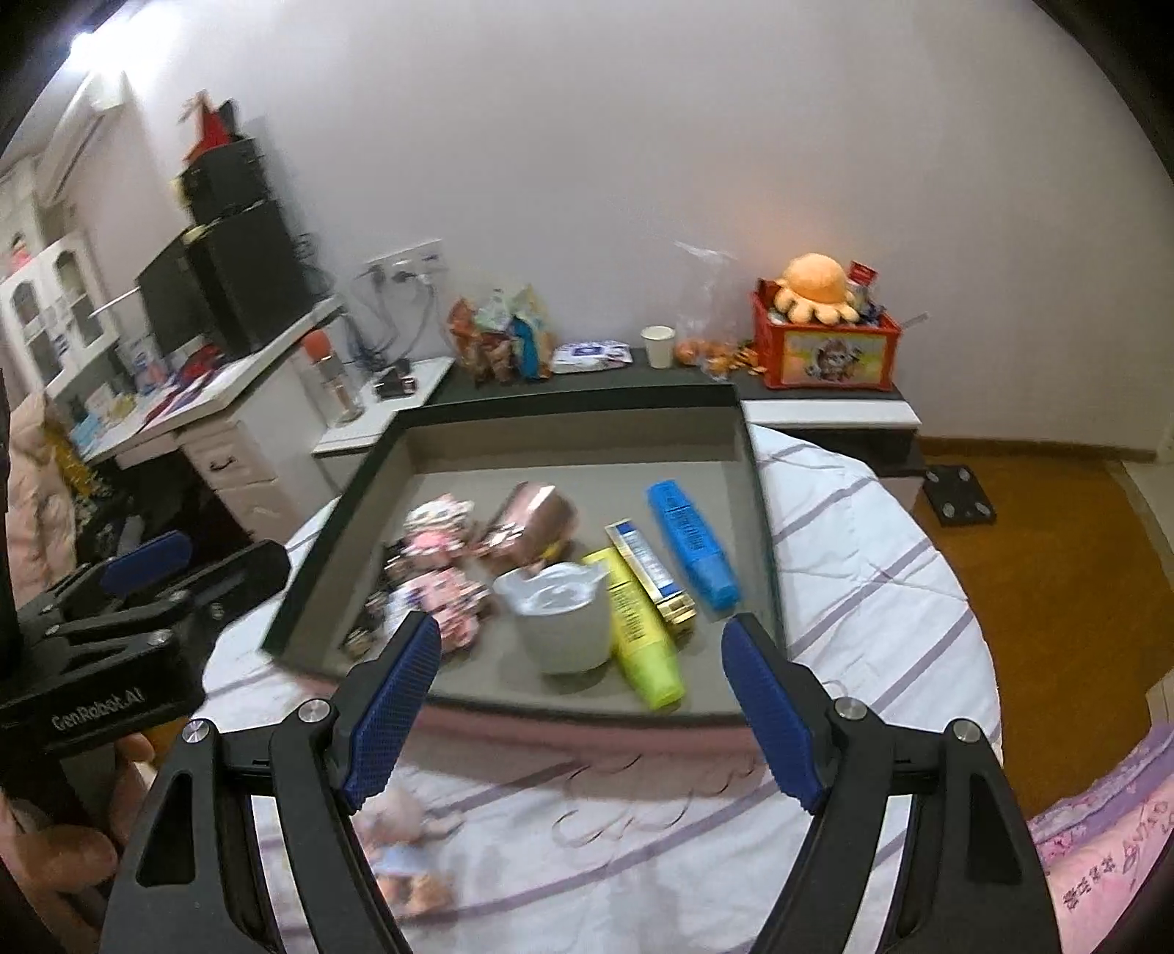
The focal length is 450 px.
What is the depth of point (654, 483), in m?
0.330
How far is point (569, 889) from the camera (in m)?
0.153
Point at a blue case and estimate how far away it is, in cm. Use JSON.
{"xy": [690, 538], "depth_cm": 26.9}
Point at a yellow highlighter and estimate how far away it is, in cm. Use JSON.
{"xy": [642, 647], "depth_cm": 22.2}
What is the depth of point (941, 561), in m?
0.230
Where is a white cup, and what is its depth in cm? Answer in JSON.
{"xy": [658, 336], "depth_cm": 102.4}
